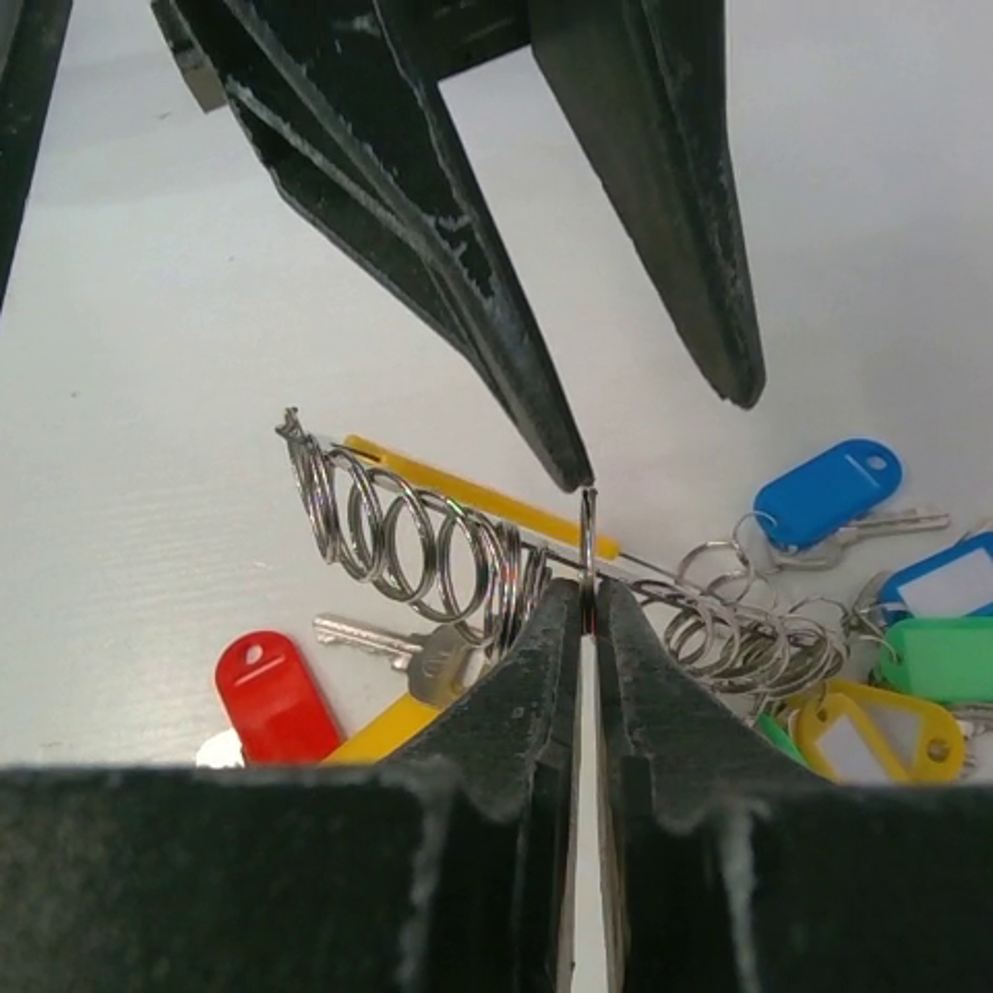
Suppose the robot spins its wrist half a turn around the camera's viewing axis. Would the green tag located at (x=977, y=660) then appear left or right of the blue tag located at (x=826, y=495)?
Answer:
left
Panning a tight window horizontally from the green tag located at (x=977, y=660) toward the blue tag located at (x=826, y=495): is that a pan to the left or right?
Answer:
left
